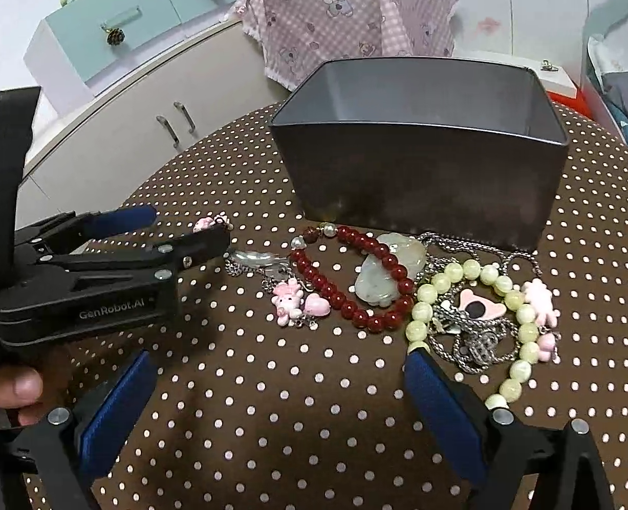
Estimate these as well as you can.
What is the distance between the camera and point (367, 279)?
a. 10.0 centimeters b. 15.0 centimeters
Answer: b
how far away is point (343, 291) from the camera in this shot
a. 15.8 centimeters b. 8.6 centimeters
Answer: a
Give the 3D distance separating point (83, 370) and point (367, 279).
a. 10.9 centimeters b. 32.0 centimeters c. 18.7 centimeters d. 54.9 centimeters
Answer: c
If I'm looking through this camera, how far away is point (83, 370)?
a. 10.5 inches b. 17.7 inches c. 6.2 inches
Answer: c
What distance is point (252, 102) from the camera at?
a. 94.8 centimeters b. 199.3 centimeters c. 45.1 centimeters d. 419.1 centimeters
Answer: a
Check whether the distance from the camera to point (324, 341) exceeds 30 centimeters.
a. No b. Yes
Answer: a
